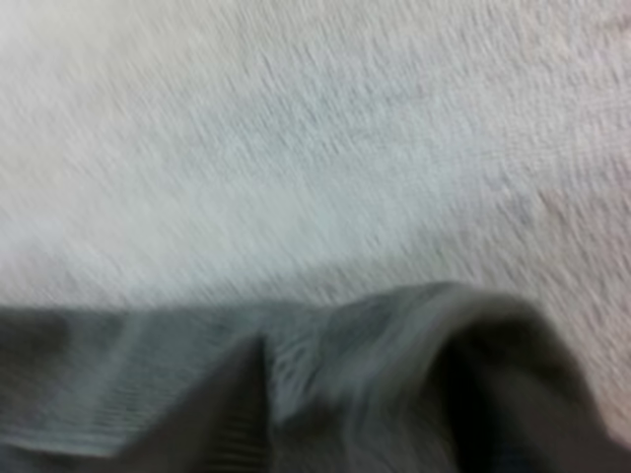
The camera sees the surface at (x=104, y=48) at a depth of 265 millimetres.
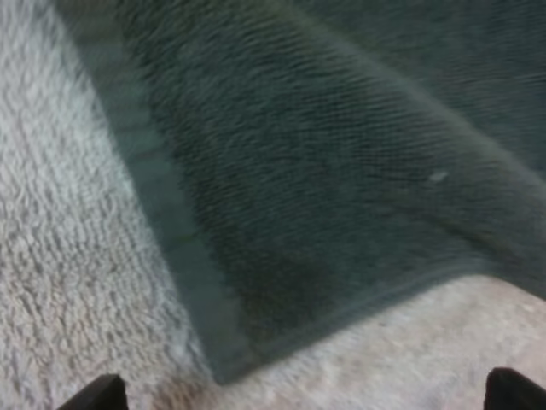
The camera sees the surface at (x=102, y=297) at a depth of 124 millimetres.
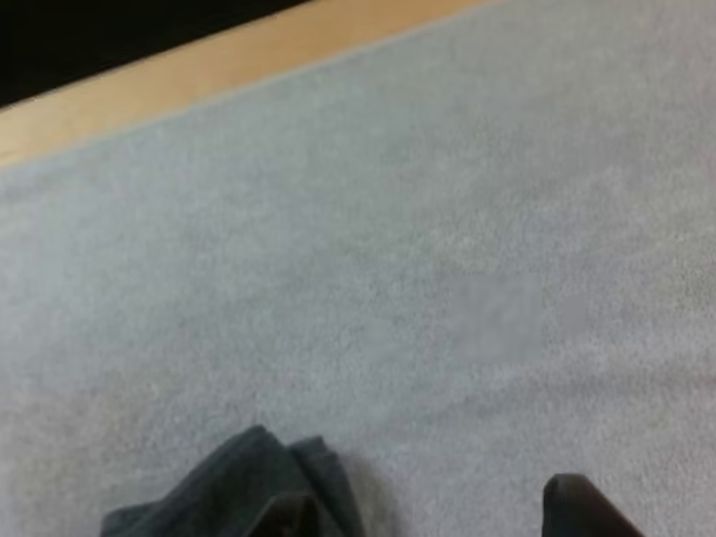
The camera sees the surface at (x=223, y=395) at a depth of 452 millimetres.
